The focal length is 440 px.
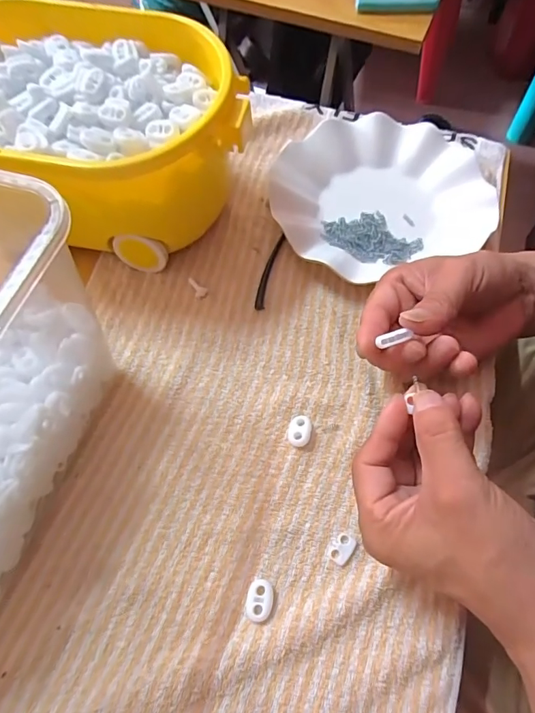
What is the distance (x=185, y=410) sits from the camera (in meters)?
0.31

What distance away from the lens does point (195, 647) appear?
24.0 cm

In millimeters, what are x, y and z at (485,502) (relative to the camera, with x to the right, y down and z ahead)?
(98, 66, 181)

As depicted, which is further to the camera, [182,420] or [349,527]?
[182,420]

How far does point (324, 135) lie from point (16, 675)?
17.76 inches

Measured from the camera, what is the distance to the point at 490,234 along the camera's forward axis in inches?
13.60

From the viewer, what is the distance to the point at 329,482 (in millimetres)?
280

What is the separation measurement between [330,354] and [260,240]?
122 mm

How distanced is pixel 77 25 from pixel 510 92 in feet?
4.59

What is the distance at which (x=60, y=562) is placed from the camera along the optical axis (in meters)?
0.27

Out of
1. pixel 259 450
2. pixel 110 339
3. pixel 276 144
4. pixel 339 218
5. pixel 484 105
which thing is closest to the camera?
pixel 259 450

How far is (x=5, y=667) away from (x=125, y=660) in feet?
0.22

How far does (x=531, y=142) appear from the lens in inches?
47.29

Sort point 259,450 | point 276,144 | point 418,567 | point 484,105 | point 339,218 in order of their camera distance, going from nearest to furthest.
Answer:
point 418,567 → point 259,450 → point 339,218 → point 276,144 → point 484,105

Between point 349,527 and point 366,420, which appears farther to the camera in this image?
point 366,420

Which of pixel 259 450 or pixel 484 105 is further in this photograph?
pixel 484 105

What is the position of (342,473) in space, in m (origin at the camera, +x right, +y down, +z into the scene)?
(0.052, 0.080, 0.282)

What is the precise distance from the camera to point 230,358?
1.078 ft

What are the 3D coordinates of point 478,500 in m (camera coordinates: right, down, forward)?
(0.095, 0.065, 0.181)

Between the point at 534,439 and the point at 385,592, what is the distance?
0.770 ft

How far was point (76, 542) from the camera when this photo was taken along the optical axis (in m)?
0.27

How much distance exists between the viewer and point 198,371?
325 millimetres

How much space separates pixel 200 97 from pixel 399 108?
4.120 ft
